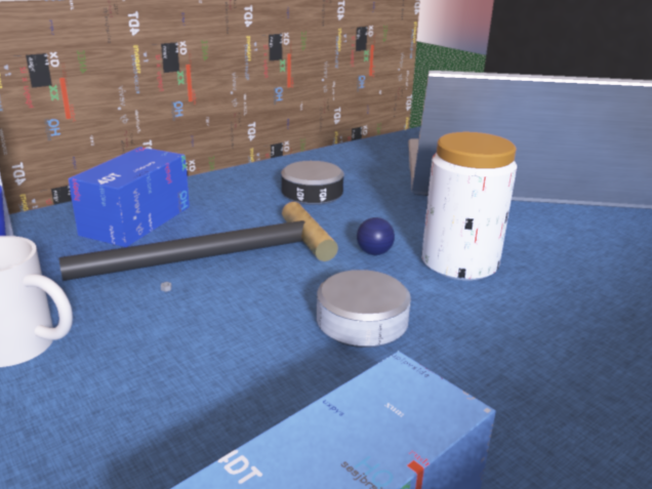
1. The box located at x=129, y=195 is how far from the camera (cm)?
About 68.7 cm
2. At what distance from the camera does the ball located at x=375, y=236 appear (cm)?
About 67.2 cm
3. hey which is further back, point x=268, y=470 or the hammer located at x=205, y=246
The hammer located at x=205, y=246
4. What depth would a depth sensor at the camera report for the jar located at x=469, y=204 (cm)?
About 60.9 cm
5. how much behind point x=311, y=337 is point x=373, y=234
I need it in cm.
About 11.7 cm
6. Which is closer: point x=156, y=173, point x=469, y=441?
Point x=469, y=441
